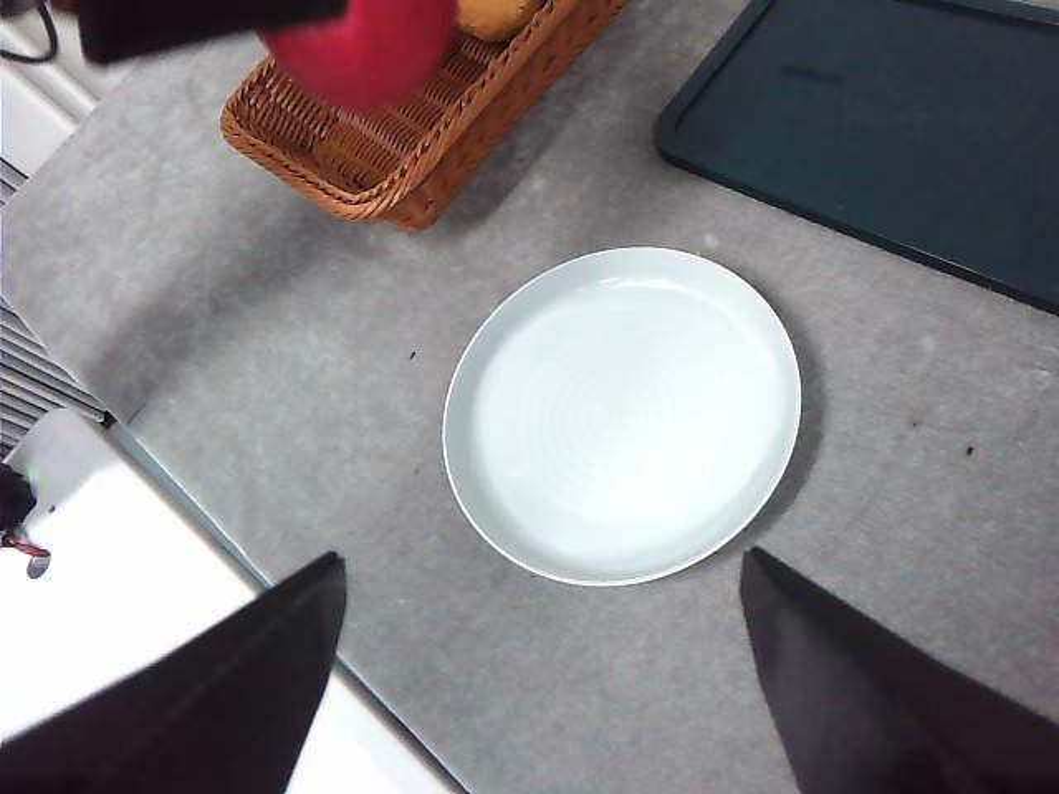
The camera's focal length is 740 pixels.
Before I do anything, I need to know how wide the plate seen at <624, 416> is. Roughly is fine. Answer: 0.19 m
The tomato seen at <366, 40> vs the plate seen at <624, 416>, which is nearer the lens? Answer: the tomato
